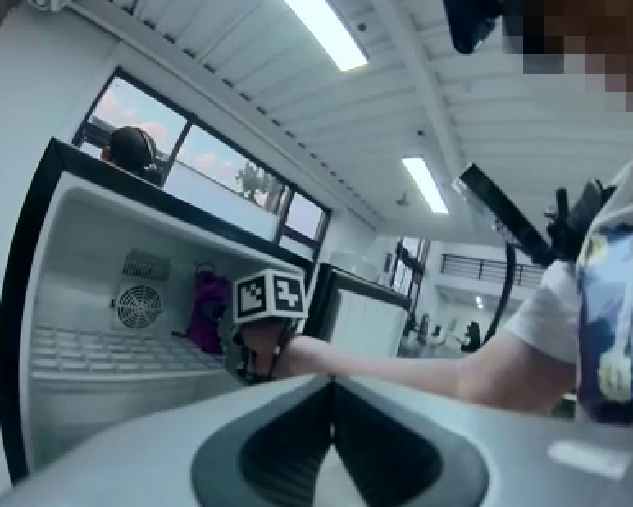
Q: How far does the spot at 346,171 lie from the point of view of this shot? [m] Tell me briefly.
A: 3.31 meters or so.
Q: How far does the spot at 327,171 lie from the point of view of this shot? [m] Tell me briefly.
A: 3.44 meters or so.
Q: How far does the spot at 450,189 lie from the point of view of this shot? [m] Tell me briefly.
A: 2.84 meters or so.
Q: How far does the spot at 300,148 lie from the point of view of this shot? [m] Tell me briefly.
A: 3.03 meters or so.
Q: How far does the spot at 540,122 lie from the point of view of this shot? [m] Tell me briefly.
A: 1.36 meters or so.
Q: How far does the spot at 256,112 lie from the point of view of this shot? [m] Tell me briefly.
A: 2.49 meters or so.
